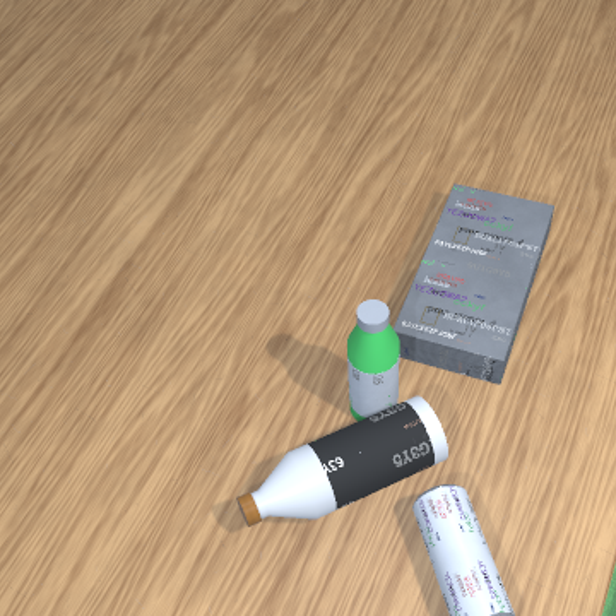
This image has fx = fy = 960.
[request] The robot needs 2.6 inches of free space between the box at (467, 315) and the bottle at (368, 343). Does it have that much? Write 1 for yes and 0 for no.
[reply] 0
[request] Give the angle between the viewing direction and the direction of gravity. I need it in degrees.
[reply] 39
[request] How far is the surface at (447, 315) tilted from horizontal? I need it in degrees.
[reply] 0
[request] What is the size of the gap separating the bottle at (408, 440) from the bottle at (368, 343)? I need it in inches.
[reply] 0.4
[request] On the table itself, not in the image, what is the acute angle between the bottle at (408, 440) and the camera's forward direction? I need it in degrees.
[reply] 69
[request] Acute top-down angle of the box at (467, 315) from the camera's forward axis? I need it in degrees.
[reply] 25
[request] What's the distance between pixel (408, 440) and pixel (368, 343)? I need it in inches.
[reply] 3.9
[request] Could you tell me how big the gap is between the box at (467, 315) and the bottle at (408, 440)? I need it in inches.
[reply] 2.8
